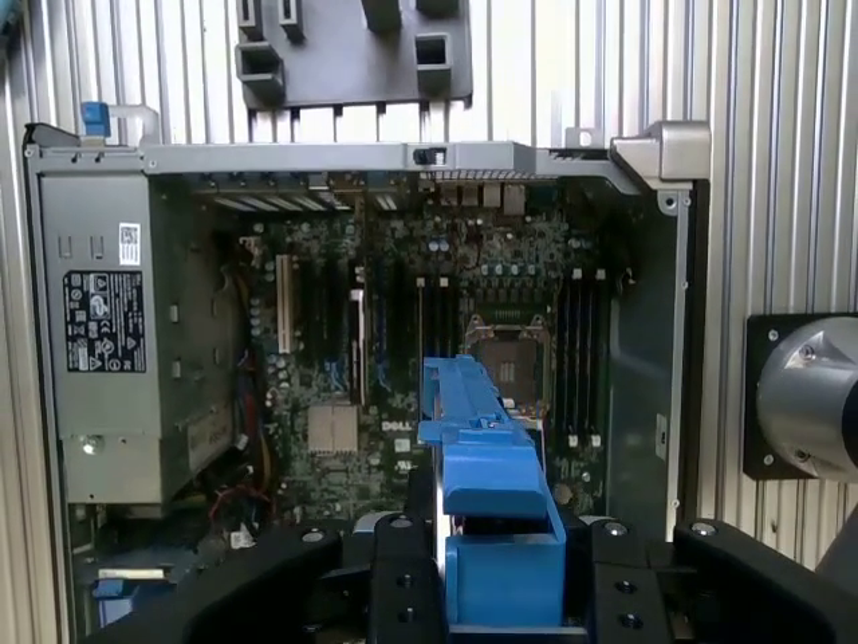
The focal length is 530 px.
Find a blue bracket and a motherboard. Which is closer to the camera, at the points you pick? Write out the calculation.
Blue bracket: at (502, 577), depth ≈ 10.4 cm
Motherboard: at (492, 271), depth ≈ 47.3 cm
Depths: 10.4 < 47.3
Answer: blue bracket
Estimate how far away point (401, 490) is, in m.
0.496
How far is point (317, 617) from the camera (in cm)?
10.4
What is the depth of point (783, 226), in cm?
48.7
